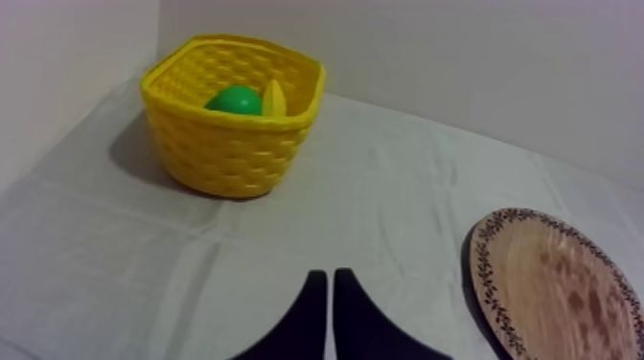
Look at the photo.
From the basket at (232, 124) to the banana at (274, 99) it is 0.17 metres.
The spot at (400, 191) and the green round fruit at (236, 100) are 0.23 metres apart.
The distance from the camera to the green round fruit at (236, 100) comes out to 0.43 metres.
